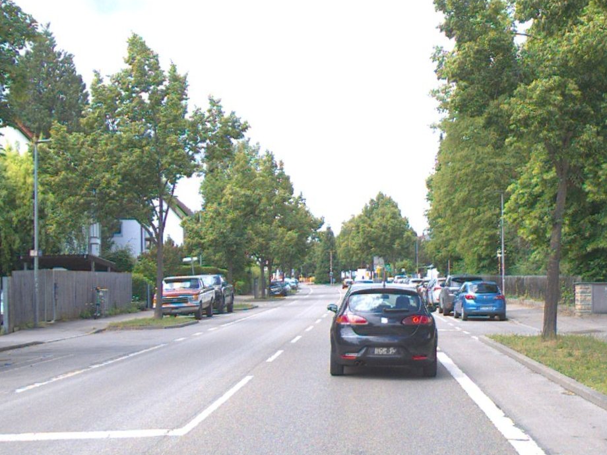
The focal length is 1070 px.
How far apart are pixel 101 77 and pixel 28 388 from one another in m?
27.0

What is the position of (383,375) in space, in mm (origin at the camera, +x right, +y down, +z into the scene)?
(1293, 2278, 17097)

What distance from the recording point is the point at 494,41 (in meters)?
22.7

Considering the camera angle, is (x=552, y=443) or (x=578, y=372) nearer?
(x=552, y=443)

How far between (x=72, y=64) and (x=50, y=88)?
2917 mm

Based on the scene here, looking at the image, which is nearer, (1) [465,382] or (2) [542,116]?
(1) [465,382]

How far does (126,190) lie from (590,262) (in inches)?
702

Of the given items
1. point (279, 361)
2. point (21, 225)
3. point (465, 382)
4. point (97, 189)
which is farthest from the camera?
point (21, 225)

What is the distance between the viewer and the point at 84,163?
39948 millimetres

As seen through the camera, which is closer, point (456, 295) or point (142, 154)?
point (142, 154)

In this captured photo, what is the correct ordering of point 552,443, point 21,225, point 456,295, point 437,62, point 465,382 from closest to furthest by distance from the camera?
1. point 552,443
2. point 465,382
3. point 437,62
4. point 456,295
5. point 21,225

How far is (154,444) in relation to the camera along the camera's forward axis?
10074 mm

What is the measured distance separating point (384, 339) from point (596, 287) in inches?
980

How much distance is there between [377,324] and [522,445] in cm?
631

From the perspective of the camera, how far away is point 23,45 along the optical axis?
25695mm

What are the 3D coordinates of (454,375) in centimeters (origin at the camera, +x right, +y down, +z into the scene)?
(245, 229, 1711)

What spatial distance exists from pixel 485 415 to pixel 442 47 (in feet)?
47.6

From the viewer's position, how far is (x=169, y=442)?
1005 cm

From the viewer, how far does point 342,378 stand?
16388 millimetres

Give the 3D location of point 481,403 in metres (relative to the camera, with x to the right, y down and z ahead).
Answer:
(2.23, 2.11, 13.17)

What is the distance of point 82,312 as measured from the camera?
44.5m

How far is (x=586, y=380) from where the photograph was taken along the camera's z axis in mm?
15505

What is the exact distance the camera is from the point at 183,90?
136 feet
